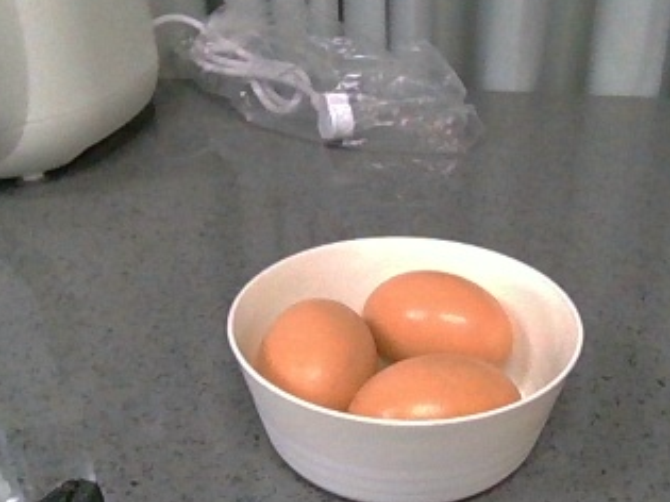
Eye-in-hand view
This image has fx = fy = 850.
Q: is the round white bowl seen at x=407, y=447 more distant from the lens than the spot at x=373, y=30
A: No
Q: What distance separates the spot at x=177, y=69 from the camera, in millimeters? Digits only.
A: 698
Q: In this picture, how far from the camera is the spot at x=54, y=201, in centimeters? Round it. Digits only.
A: 49
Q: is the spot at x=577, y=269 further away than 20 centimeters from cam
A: Yes
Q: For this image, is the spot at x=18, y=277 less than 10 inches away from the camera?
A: No
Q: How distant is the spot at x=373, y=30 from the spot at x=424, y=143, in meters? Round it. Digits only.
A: 0.16
